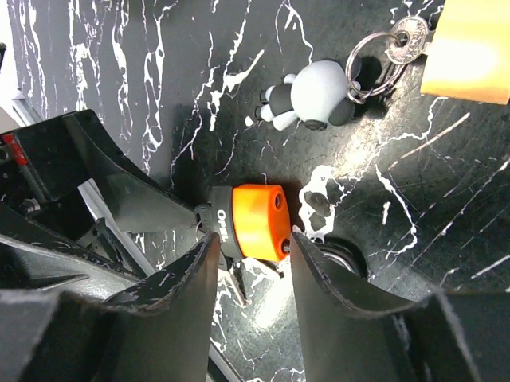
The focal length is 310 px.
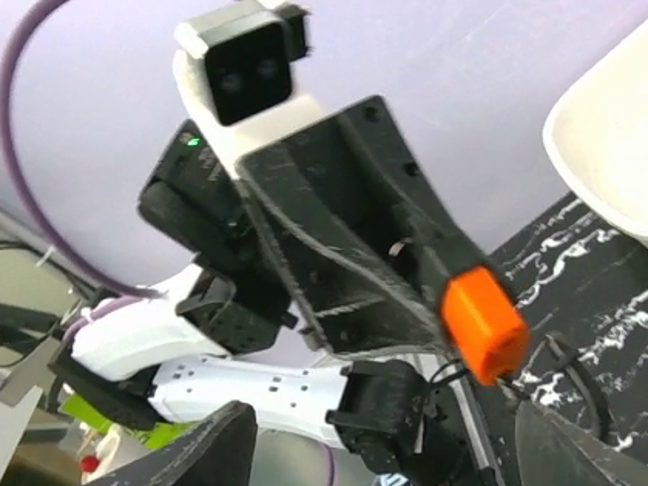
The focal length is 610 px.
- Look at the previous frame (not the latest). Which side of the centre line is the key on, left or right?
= right
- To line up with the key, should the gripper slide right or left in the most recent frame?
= right
